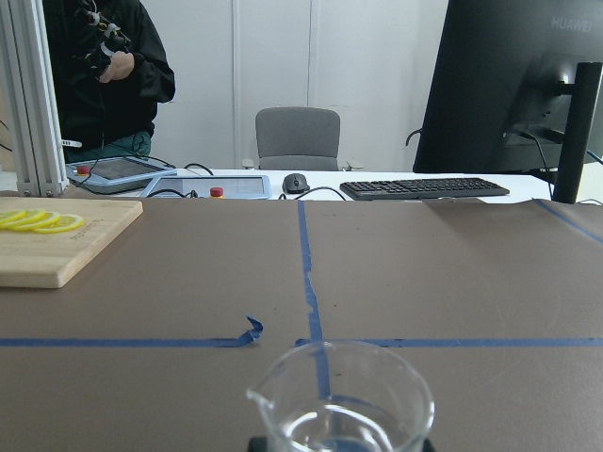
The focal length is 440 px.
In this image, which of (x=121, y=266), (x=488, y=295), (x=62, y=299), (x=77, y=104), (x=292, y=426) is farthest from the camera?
(x=77, y=104)

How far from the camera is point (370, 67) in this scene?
248.2 cm

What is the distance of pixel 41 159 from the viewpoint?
2.127ft

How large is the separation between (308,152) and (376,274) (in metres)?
1.85

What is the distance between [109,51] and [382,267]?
3.675 ft

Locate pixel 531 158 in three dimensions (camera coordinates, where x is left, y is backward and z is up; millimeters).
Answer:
(-455, -864, 131)

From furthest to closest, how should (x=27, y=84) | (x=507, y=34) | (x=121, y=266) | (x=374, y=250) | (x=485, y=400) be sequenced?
(x=507, y=34)
(x=27, y=84)
(x=374, y=250)
(x=121, y=266)
(x=485, y=400)

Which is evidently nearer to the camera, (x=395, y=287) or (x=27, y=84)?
(x=395, y=287)

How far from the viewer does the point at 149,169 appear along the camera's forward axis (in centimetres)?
120.8

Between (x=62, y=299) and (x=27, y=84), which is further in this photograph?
(x=27, y=84)

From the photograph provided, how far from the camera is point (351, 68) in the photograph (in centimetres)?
247.6

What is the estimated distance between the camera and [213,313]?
0.38m

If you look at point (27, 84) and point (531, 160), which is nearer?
point (27, 84)

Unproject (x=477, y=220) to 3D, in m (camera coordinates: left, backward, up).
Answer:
(-0.261, -0.652, 0.006)

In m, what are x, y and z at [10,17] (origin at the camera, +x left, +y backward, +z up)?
(0.395, -0.585, 0.280)

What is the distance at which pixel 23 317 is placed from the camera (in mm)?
366

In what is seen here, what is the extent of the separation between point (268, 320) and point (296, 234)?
21.2 centimetres

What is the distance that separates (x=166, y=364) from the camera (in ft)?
1.04

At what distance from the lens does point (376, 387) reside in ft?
0.72

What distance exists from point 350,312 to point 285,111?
6.297 feet

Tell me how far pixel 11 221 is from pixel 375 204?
1.644 ft

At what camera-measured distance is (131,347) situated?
332mm

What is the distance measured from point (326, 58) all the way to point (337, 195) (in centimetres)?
156.8
